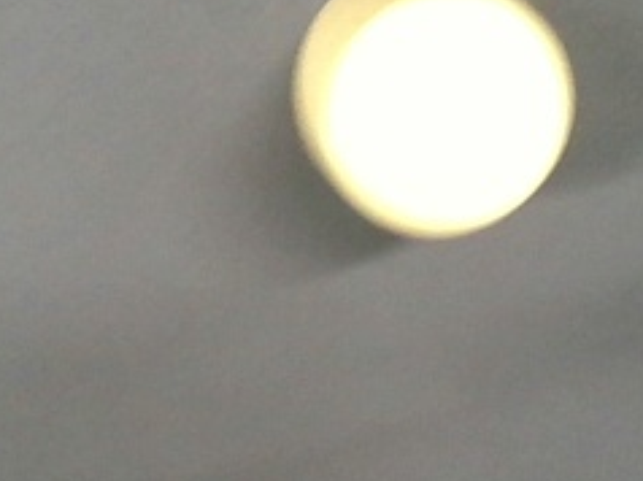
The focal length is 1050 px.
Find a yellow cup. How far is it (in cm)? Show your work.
Position in the image: (433, 98)
Edge pixels: (336, 193), (529, 0)
Size in the image = √((529 - 336)² + (193 - 0)²) = 273 px
Real size ≈ 6.4 cm
Distance = focal length · real size / size in the image = 1050 · 6.4 / 273 = 24.6 cm
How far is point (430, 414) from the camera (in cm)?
35.4
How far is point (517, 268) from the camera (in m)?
0.34
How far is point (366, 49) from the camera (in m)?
0.24
